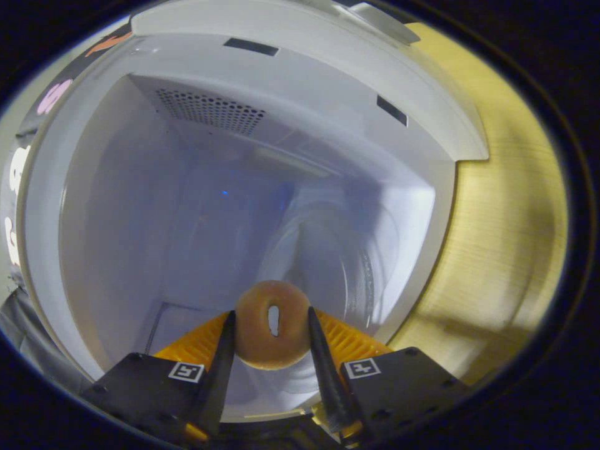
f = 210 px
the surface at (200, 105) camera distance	7 cm
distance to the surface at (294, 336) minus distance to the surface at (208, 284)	-20 cm
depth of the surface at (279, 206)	35 cm
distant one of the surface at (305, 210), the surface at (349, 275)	The surface at (305, 210)
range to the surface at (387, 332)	13 cm
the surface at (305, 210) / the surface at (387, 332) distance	19 cm
